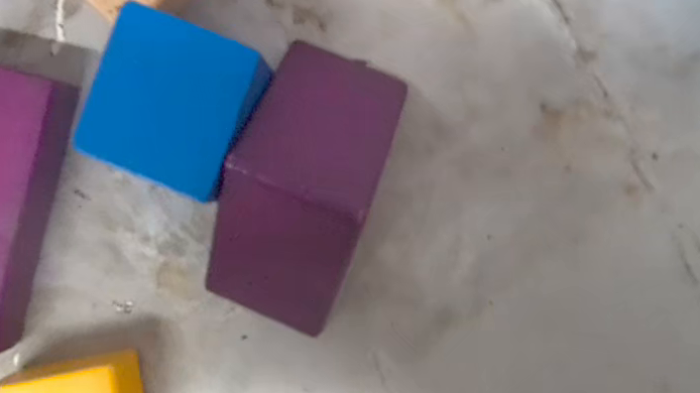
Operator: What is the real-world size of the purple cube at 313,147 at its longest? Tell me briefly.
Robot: Roughly 2.2 inches.
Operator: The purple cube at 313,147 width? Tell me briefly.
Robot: Somewhere near 1.1 inches.
